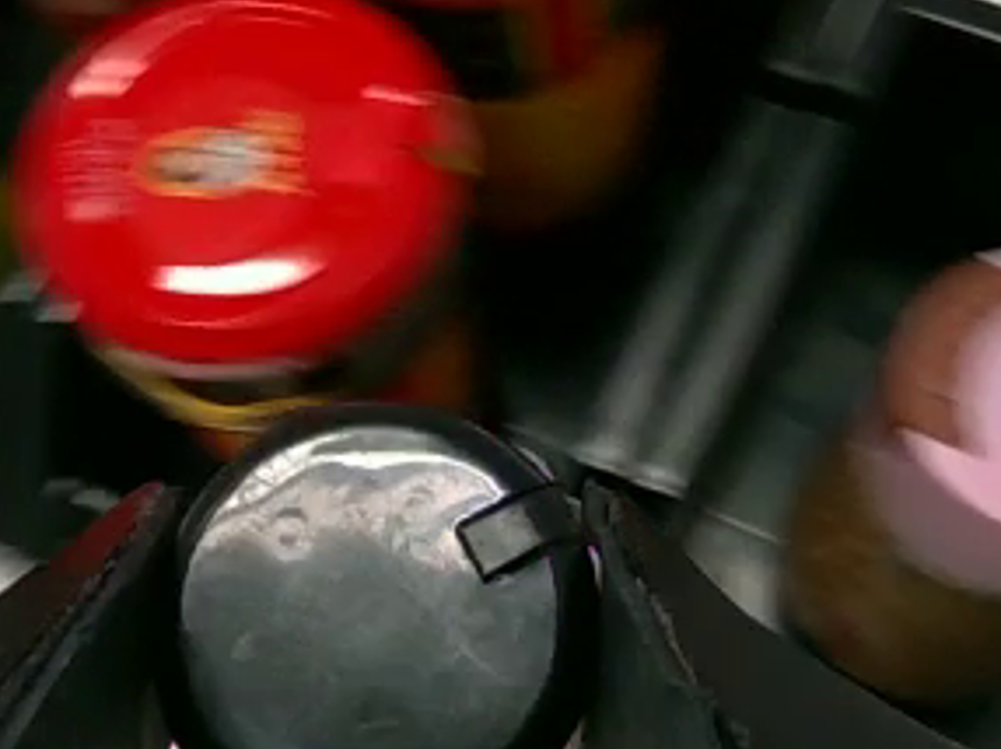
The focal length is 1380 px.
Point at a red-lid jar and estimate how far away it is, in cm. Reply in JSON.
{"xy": [243, 173], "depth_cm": 20.5}
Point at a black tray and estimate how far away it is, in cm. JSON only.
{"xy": [873, 124], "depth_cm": 27.8}
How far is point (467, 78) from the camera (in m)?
0.24
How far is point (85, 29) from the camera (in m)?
0.33
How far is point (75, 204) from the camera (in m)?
0.21
